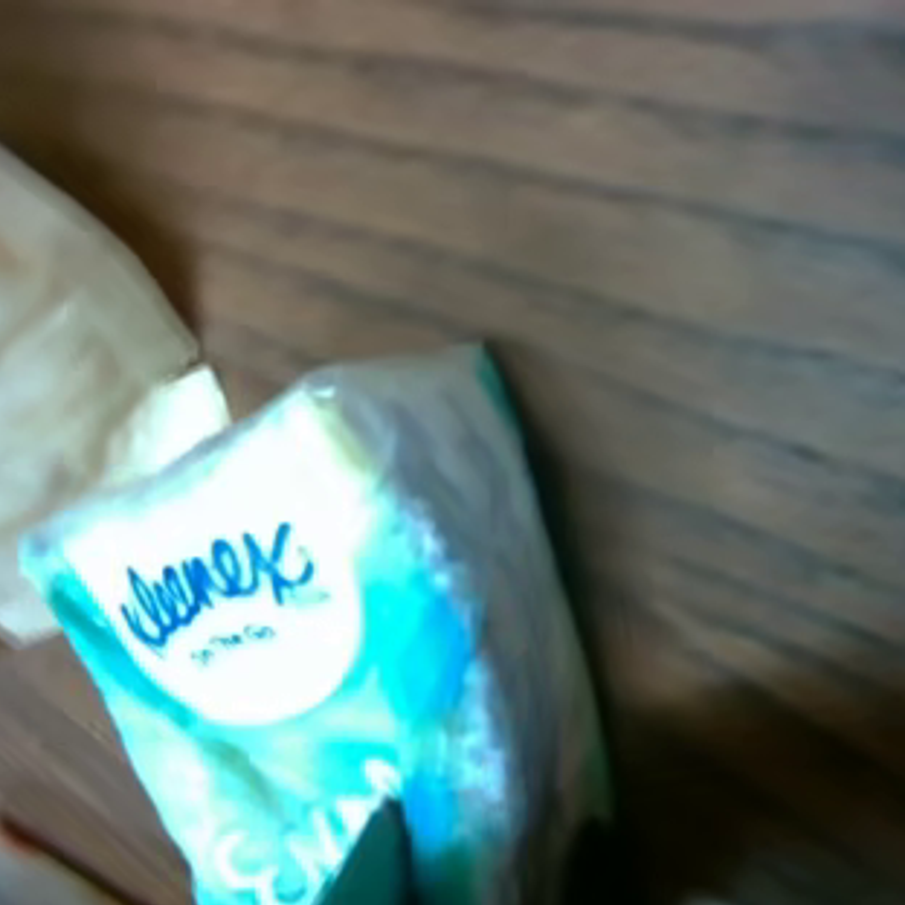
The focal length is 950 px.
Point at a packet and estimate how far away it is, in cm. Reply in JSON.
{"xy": [306, 590], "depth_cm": 7.6}
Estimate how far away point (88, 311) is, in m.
0.103
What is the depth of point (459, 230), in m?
0.090
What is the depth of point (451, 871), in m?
0.074
